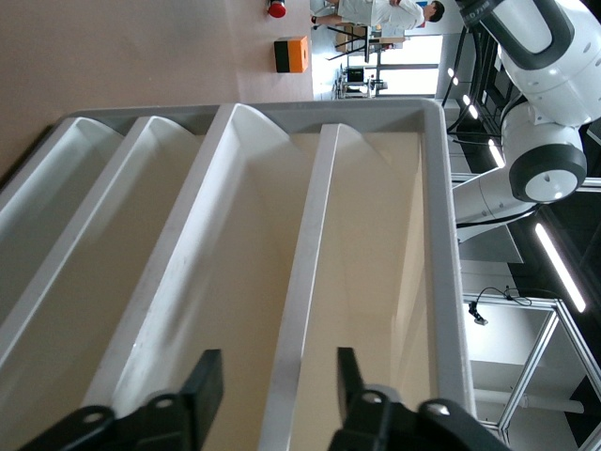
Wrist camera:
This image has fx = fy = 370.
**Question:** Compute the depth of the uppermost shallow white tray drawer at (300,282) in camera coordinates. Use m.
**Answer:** Roughly 0.173 m.

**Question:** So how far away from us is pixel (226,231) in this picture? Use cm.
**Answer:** Roughly 22.3 cm.

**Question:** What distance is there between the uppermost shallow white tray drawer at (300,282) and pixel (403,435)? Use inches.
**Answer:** Roughly 3.3 in.

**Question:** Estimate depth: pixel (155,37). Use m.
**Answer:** Roughly 0.402 m.

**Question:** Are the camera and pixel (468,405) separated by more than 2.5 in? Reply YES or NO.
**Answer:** YES.

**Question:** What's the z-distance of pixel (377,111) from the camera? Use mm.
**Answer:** Roughly 239 mm.

